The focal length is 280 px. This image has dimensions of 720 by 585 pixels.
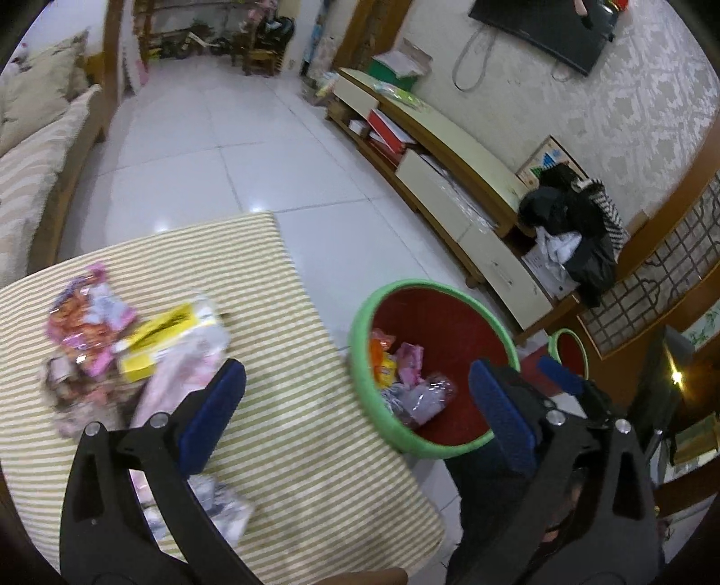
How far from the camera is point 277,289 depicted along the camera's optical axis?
0.338 m

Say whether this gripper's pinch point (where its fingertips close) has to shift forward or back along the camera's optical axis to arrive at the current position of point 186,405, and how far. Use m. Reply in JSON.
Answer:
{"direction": "back", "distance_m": 0.057}

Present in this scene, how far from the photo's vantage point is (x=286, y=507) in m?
0.195

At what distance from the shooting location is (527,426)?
0.063m

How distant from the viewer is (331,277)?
3.145ft

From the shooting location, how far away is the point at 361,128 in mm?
1475

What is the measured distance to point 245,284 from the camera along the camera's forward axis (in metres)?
0.326

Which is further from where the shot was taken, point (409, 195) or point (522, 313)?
point (409, 195)

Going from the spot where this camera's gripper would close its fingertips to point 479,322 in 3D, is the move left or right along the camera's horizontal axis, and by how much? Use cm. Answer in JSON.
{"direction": "right", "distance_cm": 19.0}

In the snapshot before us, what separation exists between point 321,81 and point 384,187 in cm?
129.5

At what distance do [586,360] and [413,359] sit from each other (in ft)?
2.852

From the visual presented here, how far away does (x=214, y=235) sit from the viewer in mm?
350

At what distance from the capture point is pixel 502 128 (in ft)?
3.789

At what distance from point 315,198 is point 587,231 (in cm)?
113.4

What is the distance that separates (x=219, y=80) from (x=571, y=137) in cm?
279.0

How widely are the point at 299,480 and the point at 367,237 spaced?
1000 millimetres

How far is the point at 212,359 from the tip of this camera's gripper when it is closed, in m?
0.143

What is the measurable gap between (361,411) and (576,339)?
3.366ft

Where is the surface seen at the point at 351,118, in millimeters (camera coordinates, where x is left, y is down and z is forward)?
(47, -1051, 1551)

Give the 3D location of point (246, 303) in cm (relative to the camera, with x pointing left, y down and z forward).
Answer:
(13.4, 2.4, 31.3)

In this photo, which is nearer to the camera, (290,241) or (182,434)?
(182,434)

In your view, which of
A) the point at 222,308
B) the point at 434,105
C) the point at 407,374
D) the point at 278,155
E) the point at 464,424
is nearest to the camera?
the point at 222,308

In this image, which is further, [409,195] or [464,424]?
[409,195]

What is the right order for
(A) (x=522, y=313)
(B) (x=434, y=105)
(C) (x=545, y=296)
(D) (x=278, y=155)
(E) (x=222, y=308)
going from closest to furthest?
(E) (x=222, y=308) → (C) (x=545, y=296) → (A) (x=522, y=313) → (D) (x=278, y=155) → (B) (x=434, y=105)

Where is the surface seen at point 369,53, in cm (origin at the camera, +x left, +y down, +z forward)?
(-8.5, -175.9, 158.7)

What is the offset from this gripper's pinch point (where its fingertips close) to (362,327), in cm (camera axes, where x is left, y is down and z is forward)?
(-0.4, 1.5, 17.4)

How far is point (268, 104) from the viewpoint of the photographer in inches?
66.59
